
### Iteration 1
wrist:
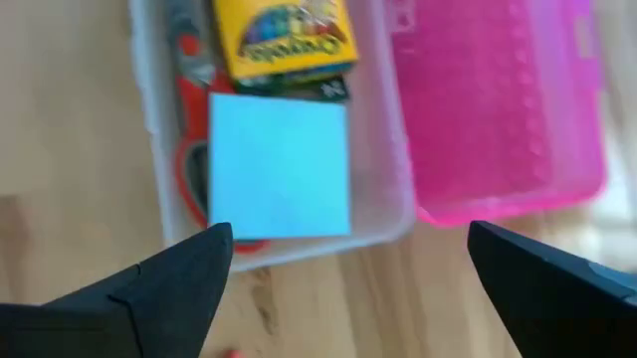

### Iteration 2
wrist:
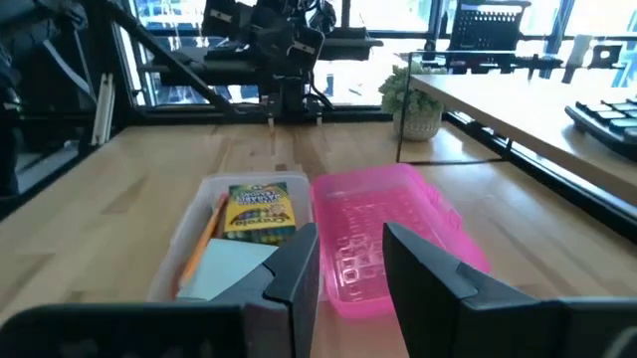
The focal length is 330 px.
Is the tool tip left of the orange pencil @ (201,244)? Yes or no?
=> No
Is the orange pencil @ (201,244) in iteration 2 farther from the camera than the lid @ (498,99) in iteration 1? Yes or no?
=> Yes
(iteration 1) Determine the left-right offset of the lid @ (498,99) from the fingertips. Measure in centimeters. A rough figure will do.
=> Right 12 centimeters
